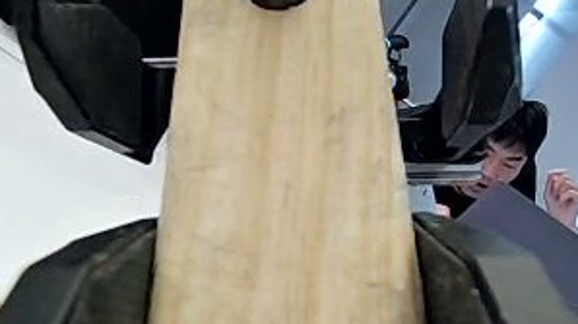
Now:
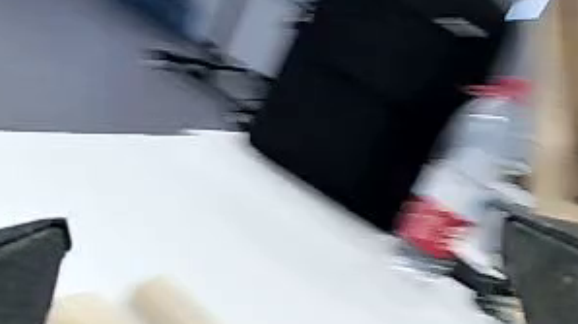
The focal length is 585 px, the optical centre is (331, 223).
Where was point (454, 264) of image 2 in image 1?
hidden
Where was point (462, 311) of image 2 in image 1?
hidden
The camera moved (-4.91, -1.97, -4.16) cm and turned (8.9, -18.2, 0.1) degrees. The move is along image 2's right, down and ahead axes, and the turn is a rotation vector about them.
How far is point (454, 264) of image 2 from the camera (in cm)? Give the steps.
Match in image 1: hidden, so can't triangulate
Depth ≈ 84.0 cm
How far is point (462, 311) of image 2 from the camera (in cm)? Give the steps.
Match in image 1: hidden, so can't triangulate
Depth ≈ 82.9 cm
